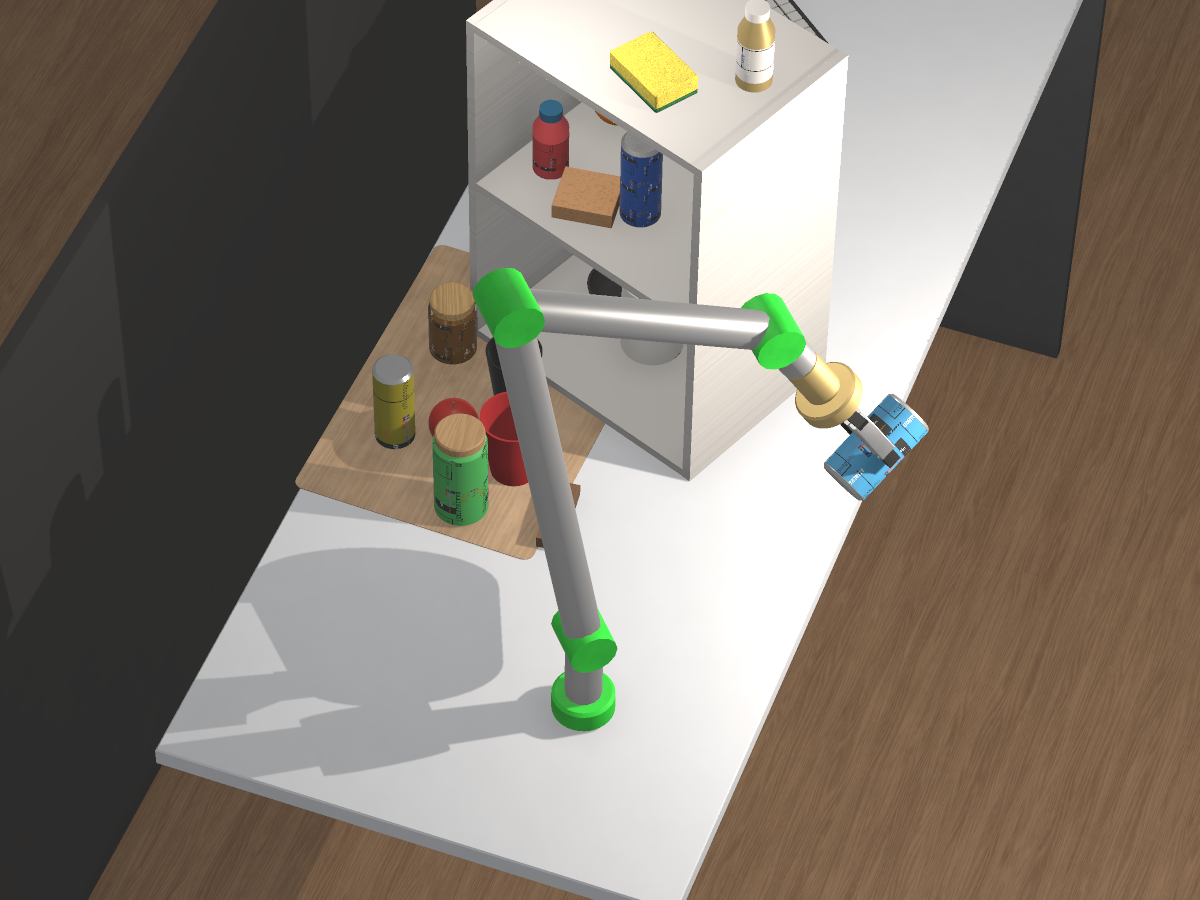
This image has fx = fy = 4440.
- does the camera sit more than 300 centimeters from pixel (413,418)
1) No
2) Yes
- 2) Yes
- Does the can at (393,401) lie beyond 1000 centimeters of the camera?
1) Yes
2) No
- 2) No
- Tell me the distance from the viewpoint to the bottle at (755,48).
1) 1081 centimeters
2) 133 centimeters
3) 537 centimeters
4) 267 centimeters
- 3) 537 centimeters
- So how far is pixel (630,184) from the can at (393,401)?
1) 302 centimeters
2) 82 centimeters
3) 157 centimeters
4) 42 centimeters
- 4) 42 centimeters
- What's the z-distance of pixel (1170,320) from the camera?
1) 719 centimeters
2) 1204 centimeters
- 1) 719 centimeters
